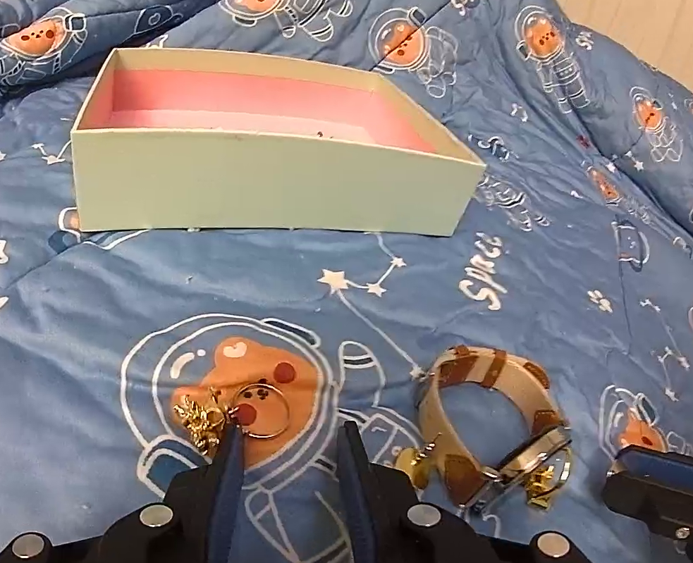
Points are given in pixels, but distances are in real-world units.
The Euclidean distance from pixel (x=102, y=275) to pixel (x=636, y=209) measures 0.569 m.
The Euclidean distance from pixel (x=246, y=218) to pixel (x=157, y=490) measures 0.127 m.
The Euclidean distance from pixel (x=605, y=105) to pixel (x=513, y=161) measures 0.198 m.
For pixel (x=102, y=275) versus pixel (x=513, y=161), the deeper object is pixel (x=513, y=161).
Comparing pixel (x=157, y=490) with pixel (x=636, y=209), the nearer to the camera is pixel (x=157, y=490).
